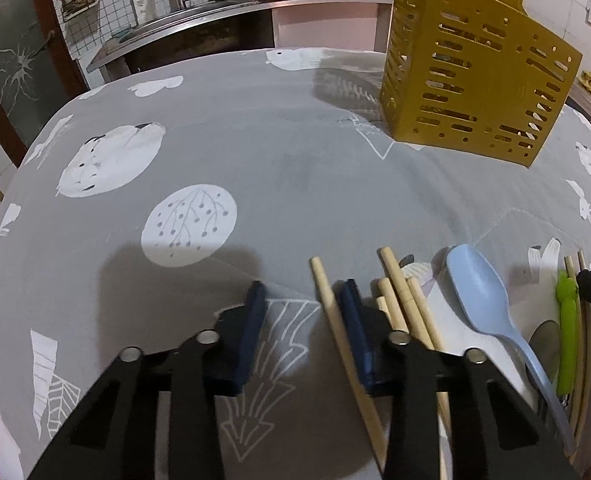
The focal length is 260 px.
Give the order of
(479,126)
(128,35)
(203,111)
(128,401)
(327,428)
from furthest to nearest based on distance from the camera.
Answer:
1. (128,35)
2. (203,111)
3. (479,126)
4. (327,428)
5. (128,401)

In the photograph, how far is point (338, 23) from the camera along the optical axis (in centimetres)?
79.3

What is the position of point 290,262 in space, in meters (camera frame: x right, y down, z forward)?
(-0.003, 0.012, 0.133)

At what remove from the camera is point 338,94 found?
8.27 inches

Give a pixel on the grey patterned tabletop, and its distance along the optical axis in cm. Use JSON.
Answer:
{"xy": [259, 157], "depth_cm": 17.1}

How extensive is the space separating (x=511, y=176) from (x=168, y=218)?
0.861 feet

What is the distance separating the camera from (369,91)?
0.21 m

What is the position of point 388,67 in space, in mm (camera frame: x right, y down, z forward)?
(79, -146, 179)

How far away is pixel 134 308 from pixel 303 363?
0.09 meters

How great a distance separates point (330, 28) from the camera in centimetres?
80.2

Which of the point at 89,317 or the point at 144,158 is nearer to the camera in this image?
the point at 89,317

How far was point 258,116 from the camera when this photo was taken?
196 millimetres

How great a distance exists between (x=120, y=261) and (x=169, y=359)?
0.09m

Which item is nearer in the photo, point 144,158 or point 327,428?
point 327,428

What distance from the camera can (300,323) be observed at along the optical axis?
0.12m

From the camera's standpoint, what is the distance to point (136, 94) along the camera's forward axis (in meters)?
0.24

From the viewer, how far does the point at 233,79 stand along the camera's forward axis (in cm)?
23.5

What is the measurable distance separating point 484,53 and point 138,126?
0.959 ft
